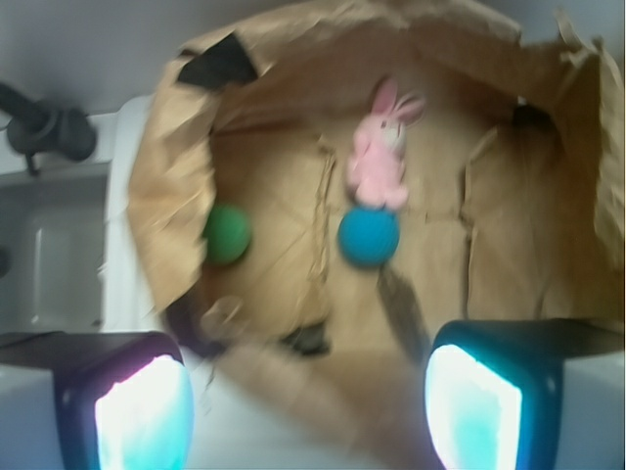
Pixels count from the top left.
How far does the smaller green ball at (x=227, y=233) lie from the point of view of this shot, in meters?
0.210
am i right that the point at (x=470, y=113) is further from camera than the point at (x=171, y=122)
Yes
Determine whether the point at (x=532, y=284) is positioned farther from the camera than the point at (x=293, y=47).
Yes
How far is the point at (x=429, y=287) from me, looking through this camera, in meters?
0.231
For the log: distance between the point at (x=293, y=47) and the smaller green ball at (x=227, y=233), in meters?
0.115
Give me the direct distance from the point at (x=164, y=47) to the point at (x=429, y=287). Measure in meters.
0.255
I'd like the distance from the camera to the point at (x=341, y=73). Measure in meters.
0.223
